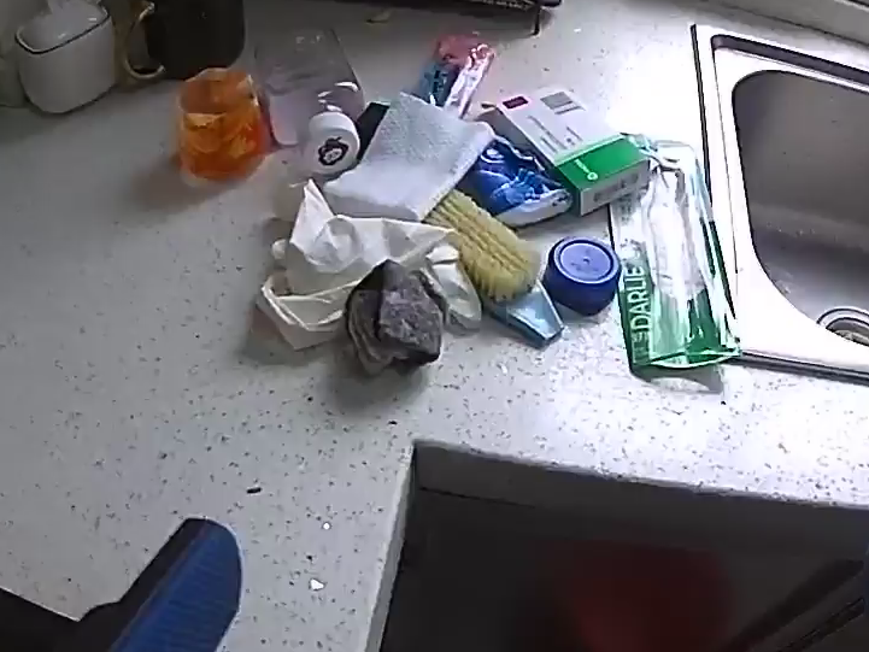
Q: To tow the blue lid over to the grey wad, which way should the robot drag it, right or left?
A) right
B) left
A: B
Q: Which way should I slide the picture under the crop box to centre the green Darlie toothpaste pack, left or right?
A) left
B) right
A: A
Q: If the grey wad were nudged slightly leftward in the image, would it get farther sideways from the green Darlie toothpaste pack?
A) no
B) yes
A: B
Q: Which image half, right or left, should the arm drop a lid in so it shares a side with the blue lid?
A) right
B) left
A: A
